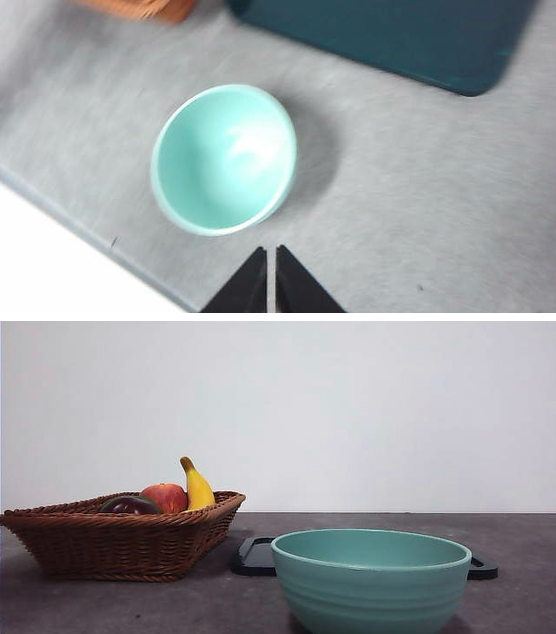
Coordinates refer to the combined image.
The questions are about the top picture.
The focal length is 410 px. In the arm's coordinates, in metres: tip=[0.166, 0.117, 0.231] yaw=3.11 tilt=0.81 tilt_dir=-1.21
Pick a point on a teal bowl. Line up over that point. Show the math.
Teal bowl: at (223, 159)
Where the gripper would land: (373, 296)
Offset right in the picture: about -0.123 m
Offset up in the picture: about 0.120 m
Picture right, in the arm's axes = (cos(yaw), sin(yaw)) = (cos(3.11), sin(3.11)) = (-1.000, 0.032)
Picture up, in the arm's axes = (-sin(yaw), cos(yaw)) = (-0.032, -1.000)
Move = offset right * picture right + offset up * picture up = -0.123 * (-1.000, 0.032) + 0.120 * (-0.032, -1.000) = (0.119, -0.124) m
Goal = tip + move = (0.166, 0.117) + (0.119, -0.124) = (0.285, -0.007) m
Distance to move = sqrt(0.119^2 + (-0.124)^2) = 0.172 m
Already lined up (within 0.02 m)? 0.172 >= 0.02, so no
